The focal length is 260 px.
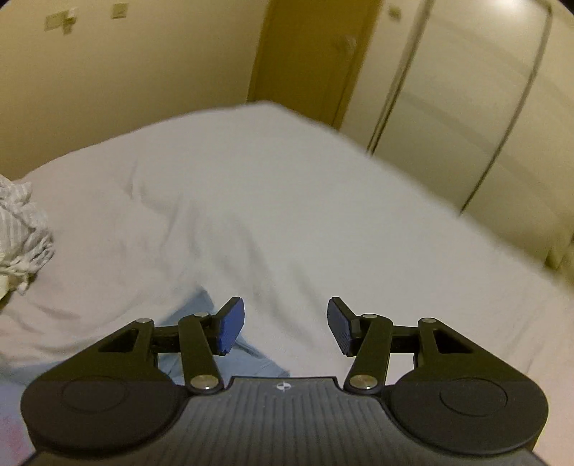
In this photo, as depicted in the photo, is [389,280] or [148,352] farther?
[389,280]

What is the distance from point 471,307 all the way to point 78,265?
2.382 feet

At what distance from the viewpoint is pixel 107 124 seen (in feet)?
4.24

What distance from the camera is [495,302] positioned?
0.41 m

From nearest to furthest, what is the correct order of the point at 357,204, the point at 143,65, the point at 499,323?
the point at 499,323, the point at 357,204, the point at 143,65

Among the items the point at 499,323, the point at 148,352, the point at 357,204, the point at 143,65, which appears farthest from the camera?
the point at 143,65

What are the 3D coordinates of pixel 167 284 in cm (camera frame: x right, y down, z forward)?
(-17.2, 6.5, 36.6)

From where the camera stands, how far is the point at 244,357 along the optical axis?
32.2cm

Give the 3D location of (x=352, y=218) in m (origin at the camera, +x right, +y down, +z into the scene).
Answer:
(0.146, -0.047, 0.535)

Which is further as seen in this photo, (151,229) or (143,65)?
(143,65)

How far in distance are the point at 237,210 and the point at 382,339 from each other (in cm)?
42.6

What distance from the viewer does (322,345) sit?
0.36 m

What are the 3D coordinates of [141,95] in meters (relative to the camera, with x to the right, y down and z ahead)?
(-0.909, -0.947, 1.341)

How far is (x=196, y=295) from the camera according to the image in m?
0.37

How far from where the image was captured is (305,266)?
0.44 m

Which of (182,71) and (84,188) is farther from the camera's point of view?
(182,71)

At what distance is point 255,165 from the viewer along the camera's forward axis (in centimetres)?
58.2

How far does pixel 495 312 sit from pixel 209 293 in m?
0.54

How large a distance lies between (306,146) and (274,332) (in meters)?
0.52

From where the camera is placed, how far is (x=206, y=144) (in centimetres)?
60.5

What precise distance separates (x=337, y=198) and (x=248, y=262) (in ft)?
0.86

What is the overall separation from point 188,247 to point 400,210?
0.48 meters

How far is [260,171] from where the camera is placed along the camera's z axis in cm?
57.0
